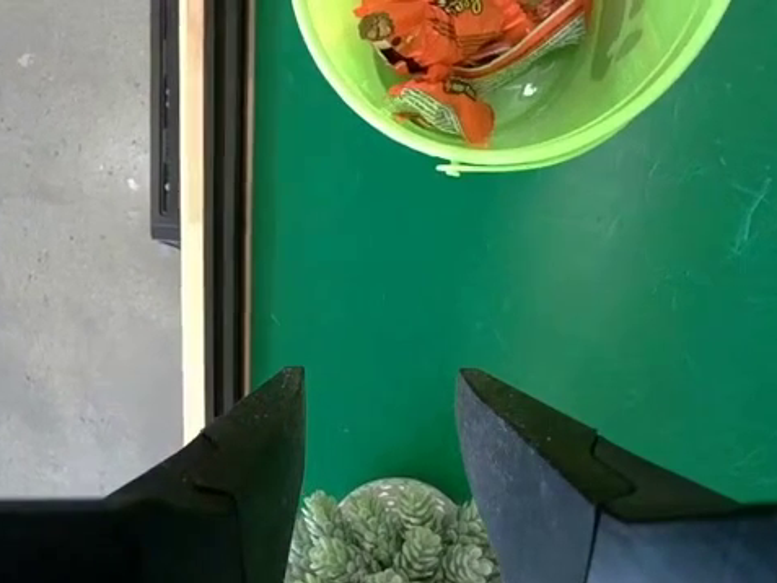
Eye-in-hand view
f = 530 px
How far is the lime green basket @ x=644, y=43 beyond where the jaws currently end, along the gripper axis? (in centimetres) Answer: 13.2 centimetres.
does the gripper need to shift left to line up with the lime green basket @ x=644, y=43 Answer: No.
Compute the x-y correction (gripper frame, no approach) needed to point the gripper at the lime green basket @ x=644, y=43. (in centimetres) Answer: 11.1 centimetres right, 8.0 centimetres up.
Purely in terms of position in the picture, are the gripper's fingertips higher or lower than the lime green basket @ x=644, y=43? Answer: Lower.
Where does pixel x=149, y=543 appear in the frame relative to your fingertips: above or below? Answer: Below.
